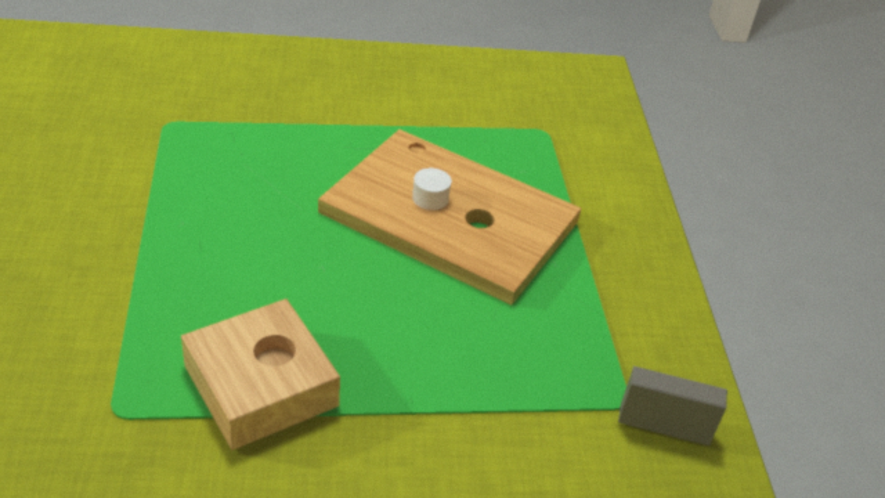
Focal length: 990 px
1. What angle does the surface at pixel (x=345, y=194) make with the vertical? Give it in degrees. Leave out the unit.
90
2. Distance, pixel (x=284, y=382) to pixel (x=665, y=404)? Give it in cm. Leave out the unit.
20.8
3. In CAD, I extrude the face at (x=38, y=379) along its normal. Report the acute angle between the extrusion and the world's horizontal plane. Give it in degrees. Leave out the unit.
90
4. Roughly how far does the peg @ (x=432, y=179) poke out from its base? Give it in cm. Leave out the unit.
1.6
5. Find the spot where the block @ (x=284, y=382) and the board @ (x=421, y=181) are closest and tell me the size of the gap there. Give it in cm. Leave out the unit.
9.7
